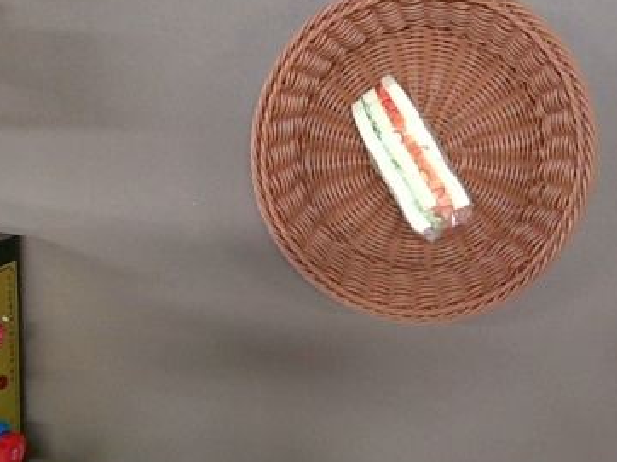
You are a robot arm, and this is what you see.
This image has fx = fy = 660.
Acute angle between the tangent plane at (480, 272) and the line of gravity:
49°
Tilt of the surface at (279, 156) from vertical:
36°
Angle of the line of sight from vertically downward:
14°
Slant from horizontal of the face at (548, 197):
52°
